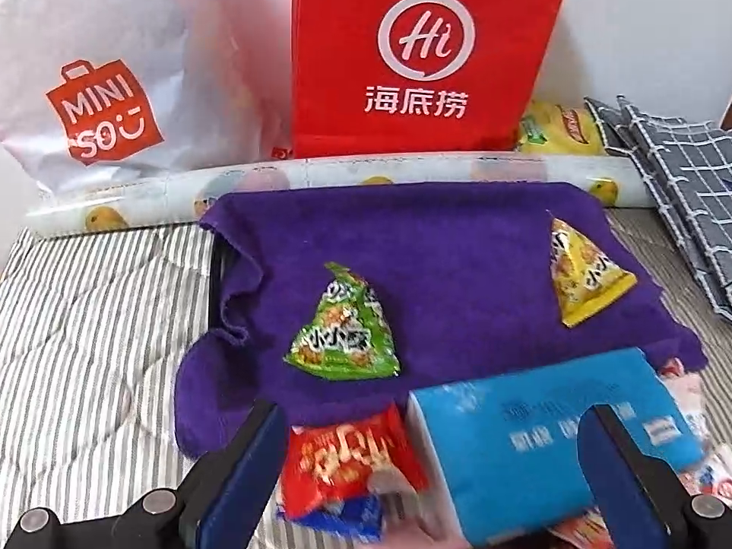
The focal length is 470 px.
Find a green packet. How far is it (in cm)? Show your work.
Location: (346, 344)
Endpoints: (335, 379), (374, 292)
Apparent size = √((374 - 335)² + (379 - 292)²) = 95 px
Actual size ≈ 5.9 cm
Distance = focal length · actual size / apparent size = 470 · 5.9 / 95 = 29.2 cm
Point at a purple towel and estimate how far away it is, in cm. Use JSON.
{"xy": [455, 261], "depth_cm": 38.7}
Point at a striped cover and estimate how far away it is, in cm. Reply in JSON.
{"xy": [63, 406], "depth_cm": 23.2}
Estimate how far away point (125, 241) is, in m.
0.345
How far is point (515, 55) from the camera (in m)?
0.388
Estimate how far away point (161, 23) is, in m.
0.259
